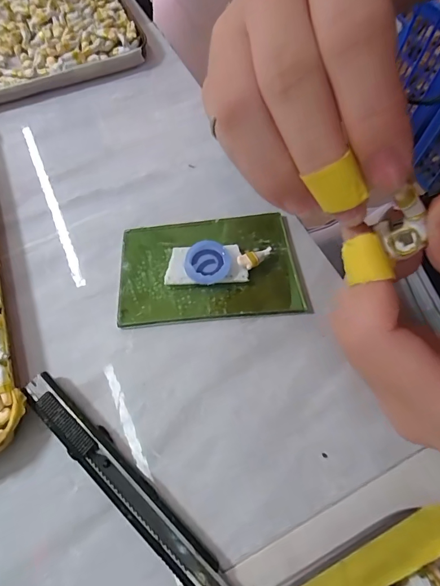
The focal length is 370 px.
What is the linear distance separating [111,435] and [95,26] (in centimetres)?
32.0

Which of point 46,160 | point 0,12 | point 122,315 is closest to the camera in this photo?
point 122,315

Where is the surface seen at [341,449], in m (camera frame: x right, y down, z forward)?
(0.058, 0.075, 0.182)

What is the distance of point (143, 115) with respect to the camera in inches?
10.95

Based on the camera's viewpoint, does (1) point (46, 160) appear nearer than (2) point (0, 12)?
Yes

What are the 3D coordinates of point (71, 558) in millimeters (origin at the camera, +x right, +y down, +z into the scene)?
(-63, 113, 159)

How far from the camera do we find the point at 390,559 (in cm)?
14.8

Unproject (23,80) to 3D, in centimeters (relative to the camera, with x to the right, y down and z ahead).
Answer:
(-15.5, -16.8, 27.3)

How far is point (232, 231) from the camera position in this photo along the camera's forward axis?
22.8 centimetres

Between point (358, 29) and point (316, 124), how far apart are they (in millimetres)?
24

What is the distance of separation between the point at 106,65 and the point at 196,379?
26.1 centimetres

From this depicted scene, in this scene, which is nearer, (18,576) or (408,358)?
(408,358)

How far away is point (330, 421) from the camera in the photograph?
187 millimetres

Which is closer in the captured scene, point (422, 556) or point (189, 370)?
point (422, 556)

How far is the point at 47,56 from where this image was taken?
11.16 inches

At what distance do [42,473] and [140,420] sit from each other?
0.050 meters

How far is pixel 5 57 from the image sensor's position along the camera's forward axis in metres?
0.291

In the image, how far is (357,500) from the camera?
173 millimetres

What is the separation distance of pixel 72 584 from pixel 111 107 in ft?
0.980

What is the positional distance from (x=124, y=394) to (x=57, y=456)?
0.041 m

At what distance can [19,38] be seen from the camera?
0.974ft

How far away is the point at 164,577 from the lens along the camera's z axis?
15.8 cm

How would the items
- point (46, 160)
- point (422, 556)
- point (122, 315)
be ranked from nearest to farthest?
point (422, 556), point (122, 315), point (46, 160)
